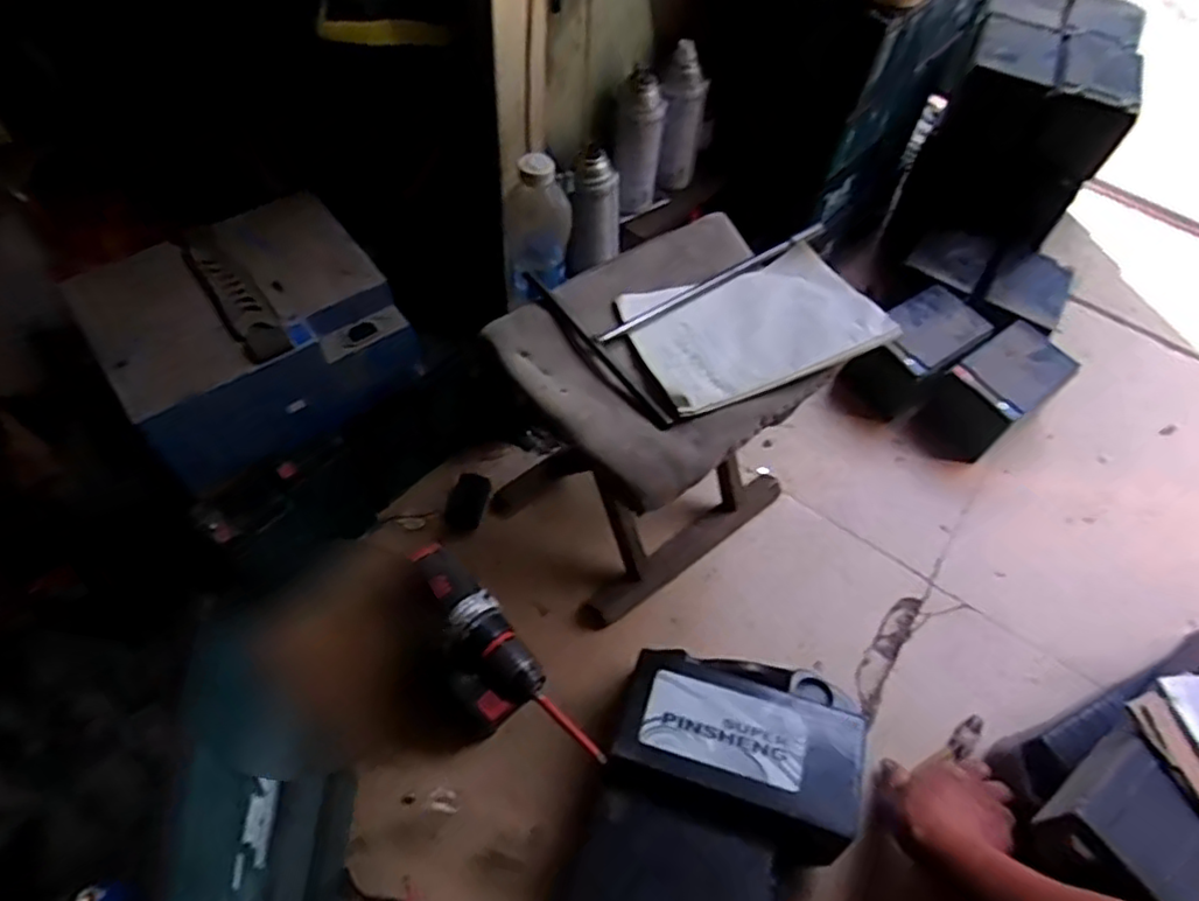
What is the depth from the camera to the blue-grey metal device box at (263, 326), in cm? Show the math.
Edge pixels: (117, 398), (377, 268)
Real span across the line of sight ≈ 26.2 cm
Span in the image = √((377 − 117)² + (398 − 268)²) = 291 px
Focal length ≈ 740 px
Depth = focal length × real span / span in the image = 740 × 26.2 / 291 = 66.6 cm
